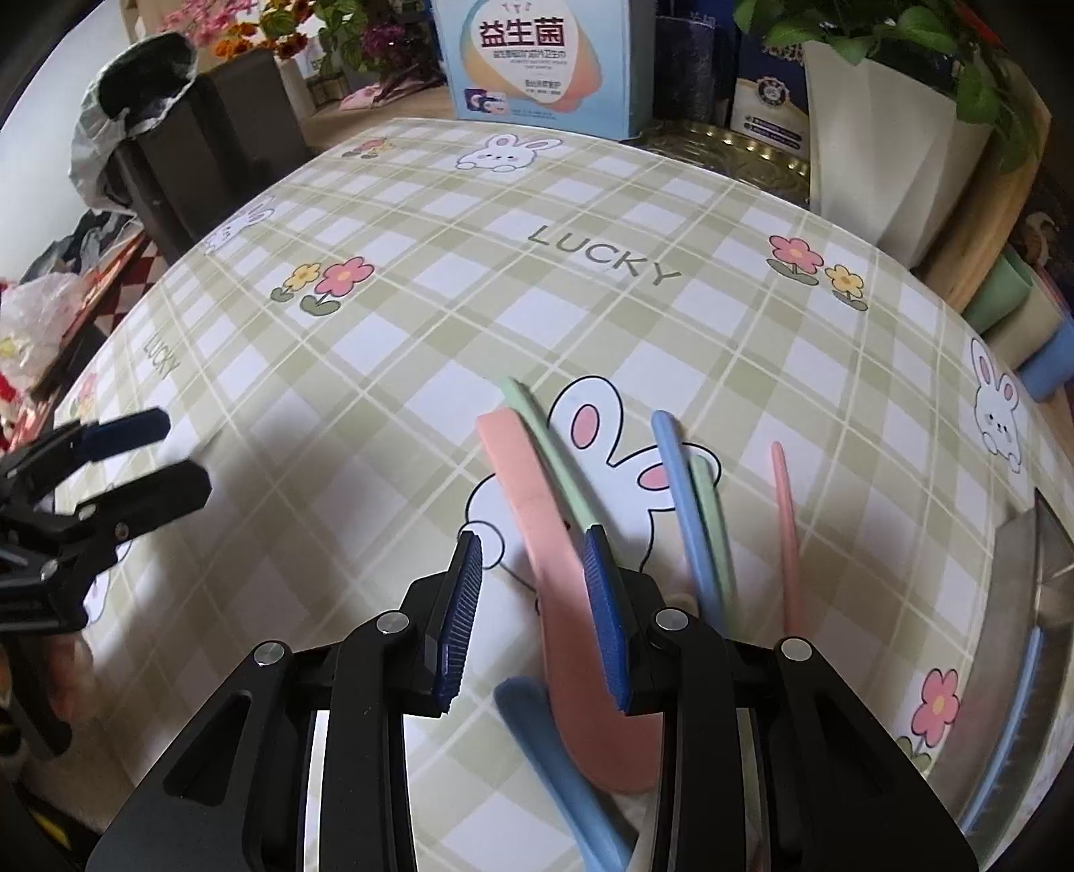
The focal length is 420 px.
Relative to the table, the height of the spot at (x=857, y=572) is 0.000 m.
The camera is 0.145 m above the table.
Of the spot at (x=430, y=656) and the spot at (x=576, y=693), the spot at (x=430, y=656) is higher.
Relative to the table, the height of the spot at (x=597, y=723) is 0.019 m.
